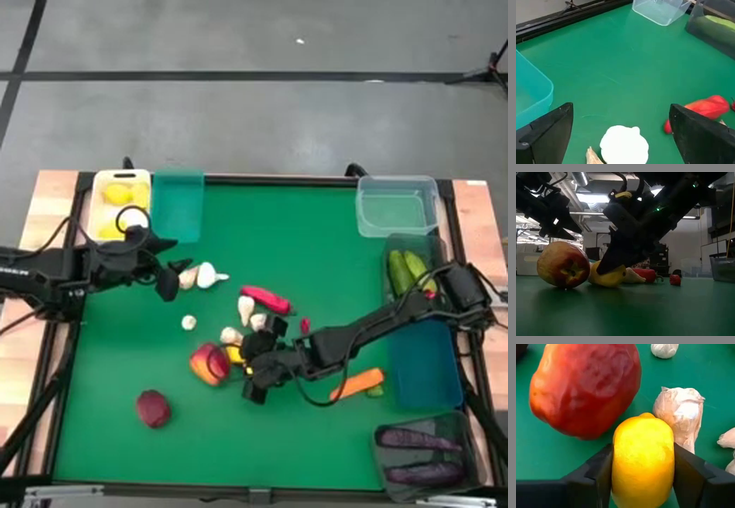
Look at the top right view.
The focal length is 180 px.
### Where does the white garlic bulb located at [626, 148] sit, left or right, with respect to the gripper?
right

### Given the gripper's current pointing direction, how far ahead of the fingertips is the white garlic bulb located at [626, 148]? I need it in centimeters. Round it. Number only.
6

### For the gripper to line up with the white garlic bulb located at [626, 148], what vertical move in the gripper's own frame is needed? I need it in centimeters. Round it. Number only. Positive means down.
+8

